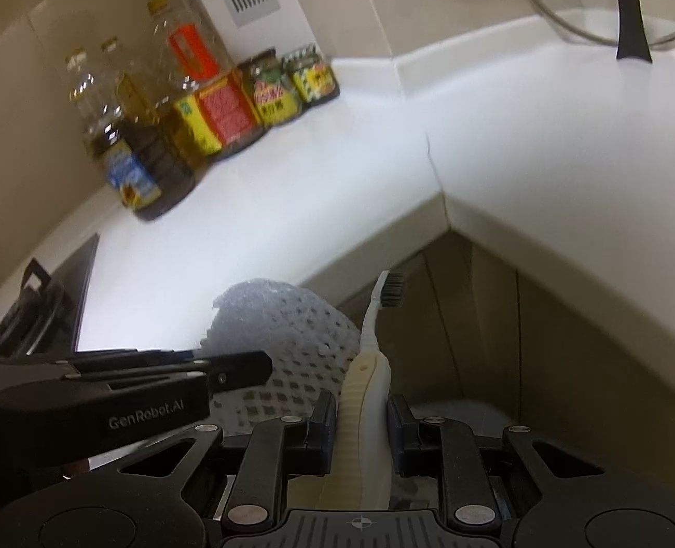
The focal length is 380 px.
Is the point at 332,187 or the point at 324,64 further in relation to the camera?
the point at 324,64

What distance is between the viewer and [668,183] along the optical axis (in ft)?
0.680

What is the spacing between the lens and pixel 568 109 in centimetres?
32.8

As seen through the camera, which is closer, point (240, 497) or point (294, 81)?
point (240, 497)

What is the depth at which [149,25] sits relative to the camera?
0.508 metres

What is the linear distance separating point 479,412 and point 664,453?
0.208 metres

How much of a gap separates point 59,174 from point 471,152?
2.436ft

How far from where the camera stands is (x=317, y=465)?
8.8 cm

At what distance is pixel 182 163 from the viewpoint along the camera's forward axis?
20.73 inches

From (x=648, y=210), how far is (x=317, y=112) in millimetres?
490

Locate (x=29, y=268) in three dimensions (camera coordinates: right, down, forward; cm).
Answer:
(-51.9, -2.5, 50.3)

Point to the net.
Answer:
(288, 335)

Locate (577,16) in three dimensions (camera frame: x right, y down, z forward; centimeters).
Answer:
(43.3, -50.0, 50.2)

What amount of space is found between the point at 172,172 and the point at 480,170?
409 millimetres

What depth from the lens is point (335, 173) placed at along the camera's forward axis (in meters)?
0.382

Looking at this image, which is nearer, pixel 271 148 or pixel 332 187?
pixel 332 187

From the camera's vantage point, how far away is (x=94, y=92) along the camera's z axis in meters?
0.406

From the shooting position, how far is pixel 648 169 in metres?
0.225
